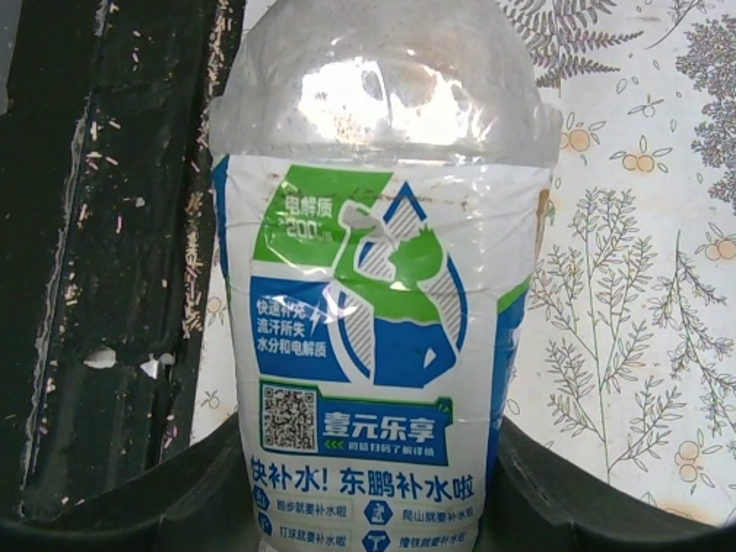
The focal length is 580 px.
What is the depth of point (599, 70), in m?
0.318
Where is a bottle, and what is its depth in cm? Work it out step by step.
Location: (384, 132)
Edge pixels: (232, 325), (517, 325)
Size in pixels = 517 - 232 = 285 px
Physical size ≈ 4.6 cm
Distance from the camera = focal length · physical size / size in pixels = 580 · 4.6 / 285 = 9.4 cm
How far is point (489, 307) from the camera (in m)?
0.089
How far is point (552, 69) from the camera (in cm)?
32.0
